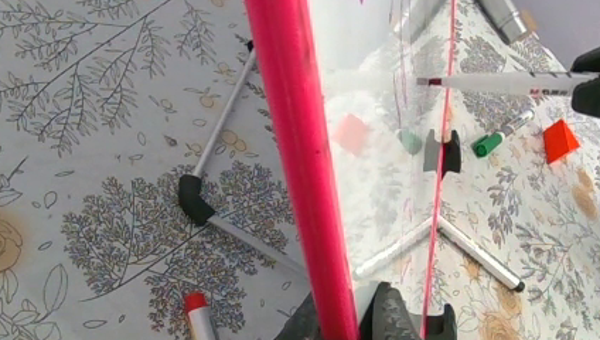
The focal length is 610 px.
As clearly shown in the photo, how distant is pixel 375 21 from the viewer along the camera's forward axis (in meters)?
0.120

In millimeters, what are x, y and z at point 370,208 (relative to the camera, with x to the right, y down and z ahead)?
(14, 8, 120)

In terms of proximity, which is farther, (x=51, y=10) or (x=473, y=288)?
(x=473, y=288)

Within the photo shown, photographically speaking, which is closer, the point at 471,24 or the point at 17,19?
the point at 17,19

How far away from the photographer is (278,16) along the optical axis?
0.067 meters

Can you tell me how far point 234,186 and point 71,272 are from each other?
10.1 centimetres

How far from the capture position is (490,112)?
0.562 m

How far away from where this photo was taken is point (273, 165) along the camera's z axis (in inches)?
13.99

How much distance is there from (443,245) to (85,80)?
0.244 m

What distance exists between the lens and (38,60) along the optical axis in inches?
11.84

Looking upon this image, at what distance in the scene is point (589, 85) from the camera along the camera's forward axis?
0.782 ft

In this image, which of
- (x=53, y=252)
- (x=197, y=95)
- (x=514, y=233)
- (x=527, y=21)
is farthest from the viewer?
(x=527, y=21)

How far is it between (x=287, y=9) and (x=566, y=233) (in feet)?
1.732

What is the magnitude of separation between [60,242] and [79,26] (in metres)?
0.125

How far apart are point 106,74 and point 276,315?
0.147 m

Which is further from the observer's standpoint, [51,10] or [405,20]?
[51,10]

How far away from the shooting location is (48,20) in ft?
1.043

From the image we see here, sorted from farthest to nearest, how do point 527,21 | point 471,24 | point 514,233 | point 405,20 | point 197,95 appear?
point 527,21
point 471,24
point 514,233
point 197,95
point 405,20

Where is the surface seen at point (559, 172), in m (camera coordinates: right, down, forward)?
(0.259, 0.002, 0.586)

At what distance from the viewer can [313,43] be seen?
74mm

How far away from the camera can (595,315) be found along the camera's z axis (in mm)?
484

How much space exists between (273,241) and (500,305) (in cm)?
18.6

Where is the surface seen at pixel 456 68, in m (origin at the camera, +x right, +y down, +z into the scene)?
(0.147, -0.094, 0.568)
